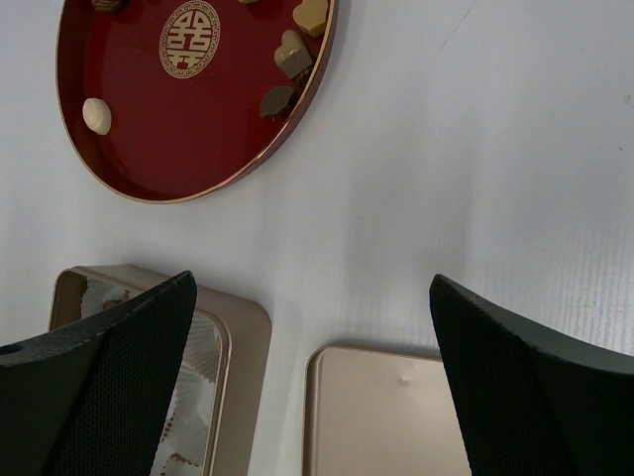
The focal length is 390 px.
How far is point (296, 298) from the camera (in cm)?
29.8
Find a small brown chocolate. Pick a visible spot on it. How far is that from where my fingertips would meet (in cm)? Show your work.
Where the fingertips would meet: pixel (311, 284), depth ~ 14.9 cm
Small brown chocolate: pixel (280, 99), depth ~ 29.2 cm
Ahead = object depth - fingertip depth = 29.2 - 14.9 = 14.3 cm
Right of the fingertips ~ -2.6 cm
Down from the fingertips ~ -12.2 cm
Total distance = sqrt(ahead**2 + right**2 + down**2) = sqrt(14.3**2 + (-2.6)**2 + (-12.2)**2) = 19.0 cm
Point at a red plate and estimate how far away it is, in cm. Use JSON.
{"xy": [188, 134], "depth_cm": 34.2}
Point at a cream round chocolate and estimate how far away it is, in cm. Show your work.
Pixel: (97, 116)
Opposite edges: (97, 98), (97, 133)
Apparent size = 133 - 98 = 35 px
Physical size ~ 3.5 cm
Distance = focal length * physical size / apparent size = 390 * 3.5 / 35 = 39.0 cm
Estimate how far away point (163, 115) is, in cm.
35.6
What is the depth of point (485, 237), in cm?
24.6
